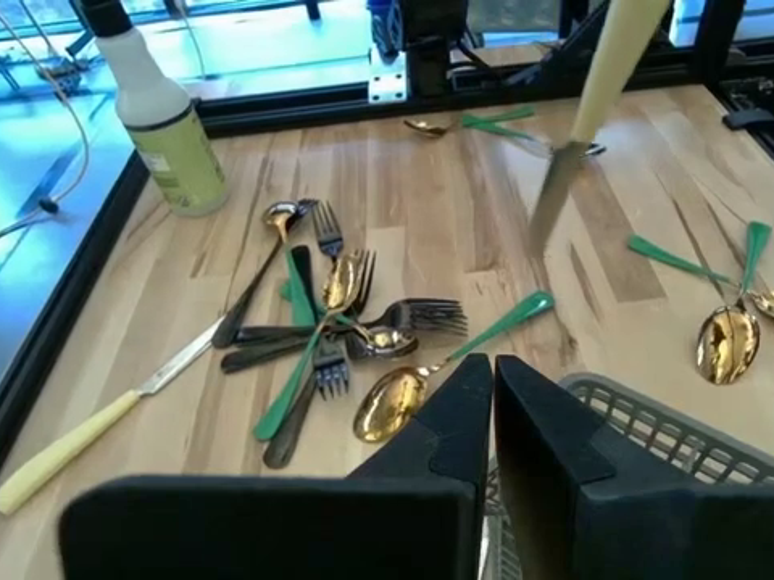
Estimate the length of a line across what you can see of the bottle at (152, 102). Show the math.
True size: about 6.7 cm
Endpoints: (122, 120), (181, 87)
Apparent size = sqrt((181 - 122)^2 + (120 - 87)^2) = 68 px
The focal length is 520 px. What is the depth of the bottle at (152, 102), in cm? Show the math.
Distance = focal length * true size / apparent size = 520 * 6.7 / 68 = 51.2 cm
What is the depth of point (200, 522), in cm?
3.5
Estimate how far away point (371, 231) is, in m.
0.58
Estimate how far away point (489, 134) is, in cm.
70.3
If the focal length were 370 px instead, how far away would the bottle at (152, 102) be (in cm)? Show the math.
Distance = focal length * true size / apparent size = 370 * 6.7 / 68 = 36.5 cm
